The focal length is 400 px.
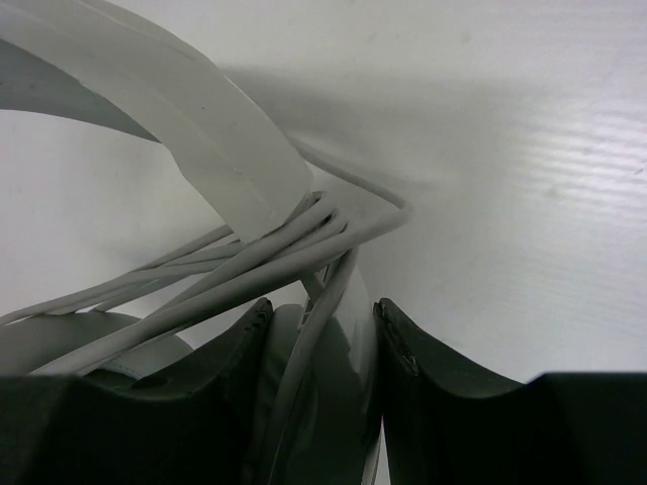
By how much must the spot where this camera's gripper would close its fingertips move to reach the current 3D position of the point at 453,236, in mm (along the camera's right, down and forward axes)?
(64, -27, 47)

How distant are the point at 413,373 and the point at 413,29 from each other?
0.534ft

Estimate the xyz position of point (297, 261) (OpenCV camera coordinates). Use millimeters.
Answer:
(-7, 4, 87)

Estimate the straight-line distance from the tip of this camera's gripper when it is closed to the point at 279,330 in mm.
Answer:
35

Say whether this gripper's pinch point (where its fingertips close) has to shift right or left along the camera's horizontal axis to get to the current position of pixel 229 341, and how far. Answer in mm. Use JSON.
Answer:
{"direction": "left", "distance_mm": 23}

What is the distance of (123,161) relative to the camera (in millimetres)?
259

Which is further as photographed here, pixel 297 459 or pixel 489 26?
pixel 489 26

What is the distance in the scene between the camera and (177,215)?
25.3 cm

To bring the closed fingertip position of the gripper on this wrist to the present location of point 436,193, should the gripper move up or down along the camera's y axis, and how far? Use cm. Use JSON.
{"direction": "up", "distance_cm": 4.9}

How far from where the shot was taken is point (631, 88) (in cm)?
15.8

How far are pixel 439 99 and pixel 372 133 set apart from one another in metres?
0.035

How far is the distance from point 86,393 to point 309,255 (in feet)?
0.186

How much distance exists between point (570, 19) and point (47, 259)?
14.46 inches

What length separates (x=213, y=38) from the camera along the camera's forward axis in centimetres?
21.7

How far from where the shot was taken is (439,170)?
19.1 cm

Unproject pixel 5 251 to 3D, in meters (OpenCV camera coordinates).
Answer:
(-0.267, 0.005, 0.326)

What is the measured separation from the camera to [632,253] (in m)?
0.171

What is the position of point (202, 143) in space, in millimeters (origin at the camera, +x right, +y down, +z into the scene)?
(-23, -19, 74)

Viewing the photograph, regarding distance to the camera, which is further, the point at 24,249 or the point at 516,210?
the point at 24,249

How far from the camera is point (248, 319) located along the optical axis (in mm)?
118

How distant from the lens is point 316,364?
87mm

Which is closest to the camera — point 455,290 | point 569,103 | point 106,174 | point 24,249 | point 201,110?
point 201,110

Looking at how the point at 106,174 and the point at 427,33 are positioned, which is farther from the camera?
the point at 106,174

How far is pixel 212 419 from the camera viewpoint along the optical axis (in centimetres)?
6.1

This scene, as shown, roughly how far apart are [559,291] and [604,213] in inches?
1.56

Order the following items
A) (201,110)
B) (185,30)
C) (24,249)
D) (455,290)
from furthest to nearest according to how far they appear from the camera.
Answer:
(24,249) → (185,30) → (455,290) → (201,110)

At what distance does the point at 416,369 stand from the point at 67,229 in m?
0.302
